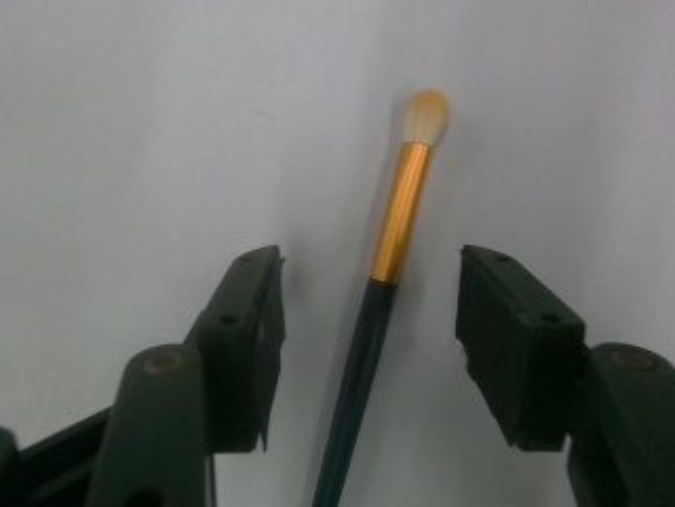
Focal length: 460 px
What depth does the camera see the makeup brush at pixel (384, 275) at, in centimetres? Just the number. 11.9
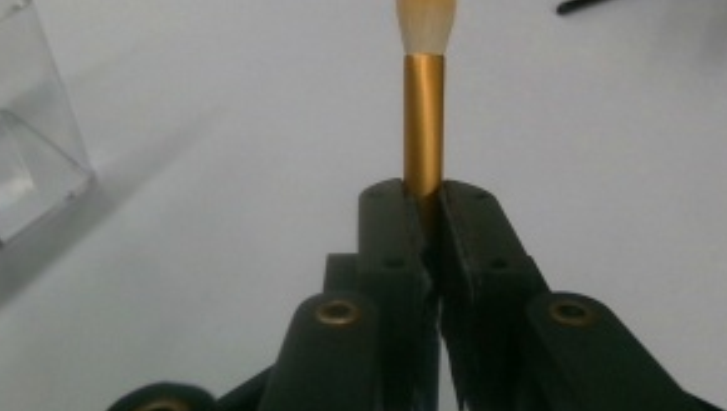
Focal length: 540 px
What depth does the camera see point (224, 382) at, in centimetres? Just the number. 18.5
